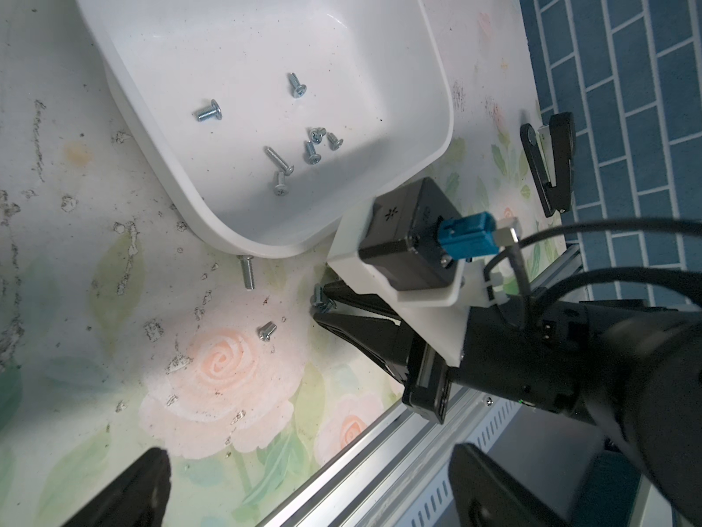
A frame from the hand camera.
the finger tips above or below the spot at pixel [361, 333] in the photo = below
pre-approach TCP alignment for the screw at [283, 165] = 2.2 centimetres left and 5.9 centimetres up
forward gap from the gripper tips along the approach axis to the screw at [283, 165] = 17.9 centimetres
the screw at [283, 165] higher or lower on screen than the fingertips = higher
